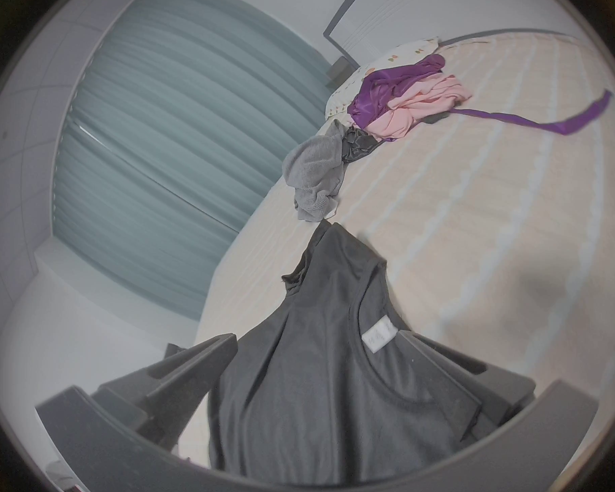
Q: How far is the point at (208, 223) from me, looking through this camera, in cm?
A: 154.5 centimeters
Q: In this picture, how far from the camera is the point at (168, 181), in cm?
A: 126.0 centimeters
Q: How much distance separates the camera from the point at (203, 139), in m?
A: 1.169 meters
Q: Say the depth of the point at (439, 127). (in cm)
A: 22.4 centimeters
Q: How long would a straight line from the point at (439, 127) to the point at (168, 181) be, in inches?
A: 72.3 inches
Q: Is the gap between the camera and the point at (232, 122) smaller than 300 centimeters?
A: yes
